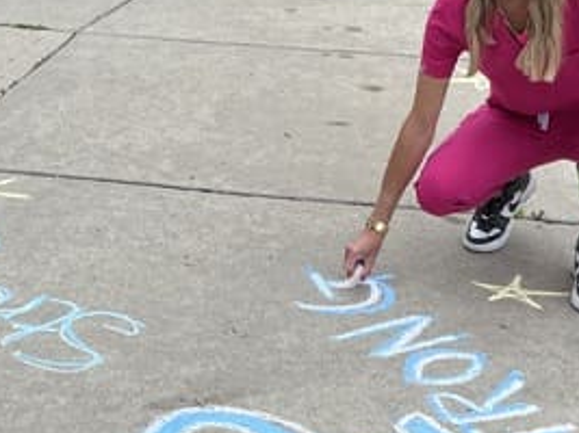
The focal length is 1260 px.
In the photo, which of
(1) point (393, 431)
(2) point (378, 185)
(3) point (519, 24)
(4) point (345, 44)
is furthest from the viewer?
(4) point (345, 44)

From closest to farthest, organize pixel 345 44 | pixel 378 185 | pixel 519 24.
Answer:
pixel 519 24 → pixel 378 185 → pixel 345 44

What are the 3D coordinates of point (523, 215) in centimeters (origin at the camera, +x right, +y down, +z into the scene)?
(78, 0, 425)

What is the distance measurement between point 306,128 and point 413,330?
5.32 feet

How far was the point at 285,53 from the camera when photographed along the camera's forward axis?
5.87m

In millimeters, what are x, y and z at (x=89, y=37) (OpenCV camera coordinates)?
(-932, -835, 5912)

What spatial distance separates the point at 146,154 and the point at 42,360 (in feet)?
4.88

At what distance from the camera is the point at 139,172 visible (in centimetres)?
437

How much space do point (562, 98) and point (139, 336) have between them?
1412 mm

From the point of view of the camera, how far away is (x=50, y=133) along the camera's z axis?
15.4 feet

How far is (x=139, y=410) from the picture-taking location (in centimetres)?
297

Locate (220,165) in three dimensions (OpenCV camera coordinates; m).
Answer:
(-0.25, -0.18, 4.48)

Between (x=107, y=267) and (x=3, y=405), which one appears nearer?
(x=3, y=405)

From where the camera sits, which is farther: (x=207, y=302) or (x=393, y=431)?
(x=207, y=302)

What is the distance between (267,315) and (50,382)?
2.21 ft

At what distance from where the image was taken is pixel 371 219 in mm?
3633

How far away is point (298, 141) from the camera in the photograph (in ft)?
15.6

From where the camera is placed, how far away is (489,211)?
3.99 m

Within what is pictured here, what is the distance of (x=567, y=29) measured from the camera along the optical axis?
11.4 feet

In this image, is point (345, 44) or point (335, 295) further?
point (345, 44)

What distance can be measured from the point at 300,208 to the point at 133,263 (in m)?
0.71

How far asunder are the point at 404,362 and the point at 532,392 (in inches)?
13.0

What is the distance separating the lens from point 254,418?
2.96 m
